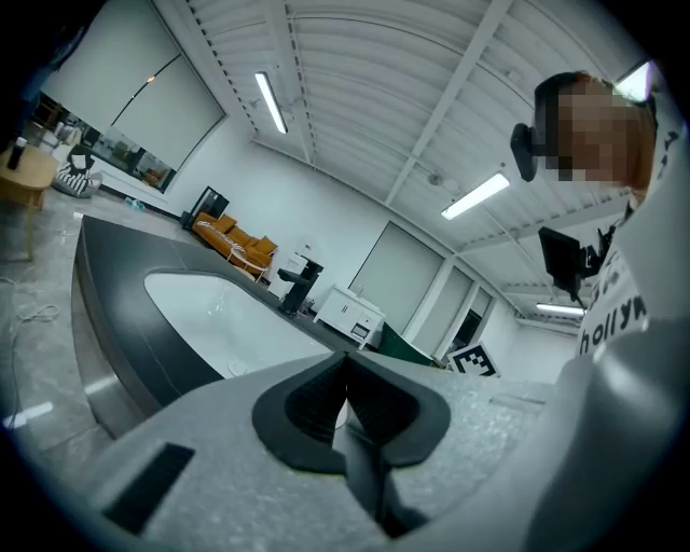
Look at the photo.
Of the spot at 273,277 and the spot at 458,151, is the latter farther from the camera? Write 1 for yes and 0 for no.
0
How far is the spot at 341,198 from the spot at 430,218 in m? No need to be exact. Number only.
2.0
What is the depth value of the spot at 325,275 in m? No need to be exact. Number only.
3.3
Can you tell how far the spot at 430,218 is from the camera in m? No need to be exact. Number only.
3.0
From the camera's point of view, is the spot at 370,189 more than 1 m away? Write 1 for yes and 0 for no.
1
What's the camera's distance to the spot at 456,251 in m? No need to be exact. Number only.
3.2
